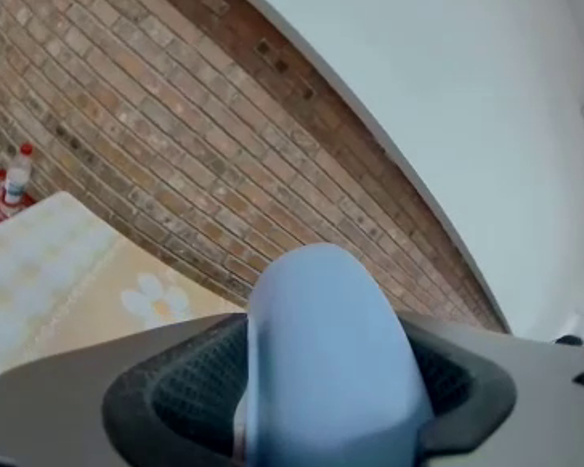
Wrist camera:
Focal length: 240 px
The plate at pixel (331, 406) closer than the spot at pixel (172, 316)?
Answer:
yes
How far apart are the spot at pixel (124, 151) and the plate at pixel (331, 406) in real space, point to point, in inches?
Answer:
34.1 inches
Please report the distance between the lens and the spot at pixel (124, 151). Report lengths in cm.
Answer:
The depth is 67.0 centimetres.
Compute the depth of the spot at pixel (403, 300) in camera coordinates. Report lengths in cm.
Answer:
Roughly 120.0 centimetres.
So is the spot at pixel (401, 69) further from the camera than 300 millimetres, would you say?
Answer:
yes
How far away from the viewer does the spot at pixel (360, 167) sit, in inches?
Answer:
Depth: 33.8 inches.
